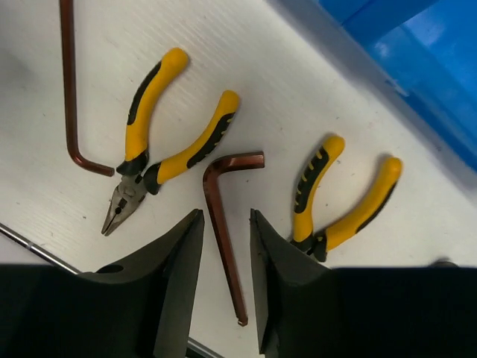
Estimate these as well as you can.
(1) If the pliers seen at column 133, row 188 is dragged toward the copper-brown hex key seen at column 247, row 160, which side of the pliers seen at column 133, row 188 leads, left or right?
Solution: right
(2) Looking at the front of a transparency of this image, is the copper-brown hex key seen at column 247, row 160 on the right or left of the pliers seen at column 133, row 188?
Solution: right
